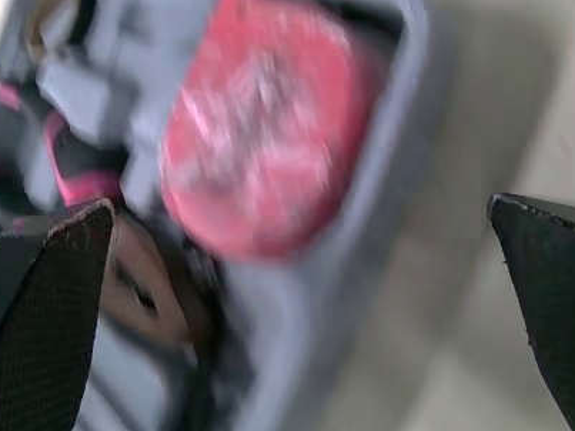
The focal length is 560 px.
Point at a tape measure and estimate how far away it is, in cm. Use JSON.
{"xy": [254, 122], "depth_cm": 11.9}
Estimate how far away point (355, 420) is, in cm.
11.3
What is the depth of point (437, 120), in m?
0.104
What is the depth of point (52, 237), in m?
0.075
